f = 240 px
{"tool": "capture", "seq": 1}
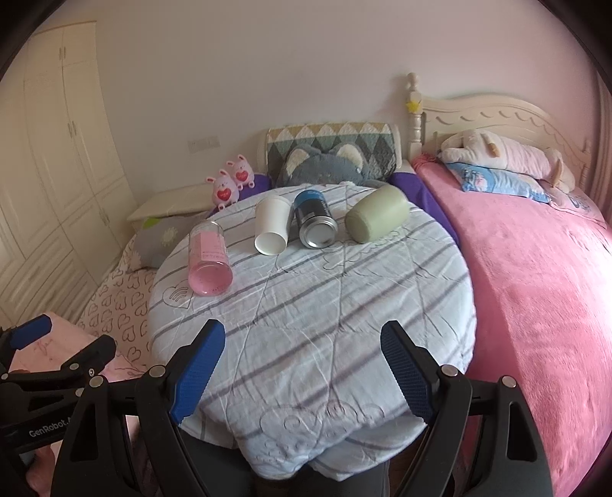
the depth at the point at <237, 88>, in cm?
I'd say 107.4 centimetres.
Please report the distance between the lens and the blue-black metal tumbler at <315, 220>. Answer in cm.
I'd estimate 36.1 centimetres.
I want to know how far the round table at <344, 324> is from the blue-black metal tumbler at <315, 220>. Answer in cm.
It's about 17.0 centimetres.
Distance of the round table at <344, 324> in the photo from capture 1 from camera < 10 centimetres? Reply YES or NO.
NO
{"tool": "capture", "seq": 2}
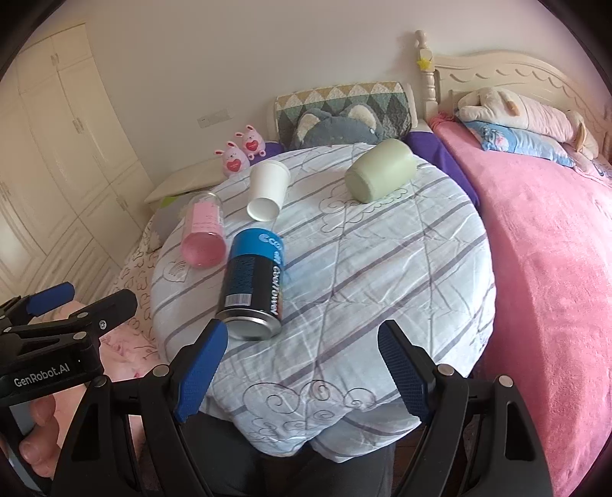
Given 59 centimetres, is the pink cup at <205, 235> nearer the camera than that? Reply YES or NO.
YES
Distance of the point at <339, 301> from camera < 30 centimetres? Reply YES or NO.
YES
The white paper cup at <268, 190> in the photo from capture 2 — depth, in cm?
The camera is 34.5 centimetres from the white paper cup at <268, 190> in the photo from capture 2.
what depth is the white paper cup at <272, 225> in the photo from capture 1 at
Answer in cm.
Close to 37.3 centimetres.
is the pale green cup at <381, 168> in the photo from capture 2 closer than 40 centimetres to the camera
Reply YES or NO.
YES
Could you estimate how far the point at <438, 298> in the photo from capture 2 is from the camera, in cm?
Around 20.7 centimetres.
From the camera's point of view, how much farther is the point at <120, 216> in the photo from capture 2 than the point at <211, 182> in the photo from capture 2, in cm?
28.5 centimetres more distance.
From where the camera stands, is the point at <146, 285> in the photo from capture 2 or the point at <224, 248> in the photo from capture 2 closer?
Should be the point at <224, 248> in the photo from capture 2.
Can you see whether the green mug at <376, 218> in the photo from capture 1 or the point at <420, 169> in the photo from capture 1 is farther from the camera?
The point at <420, 169> in the photo from capture 1, it's more distant.
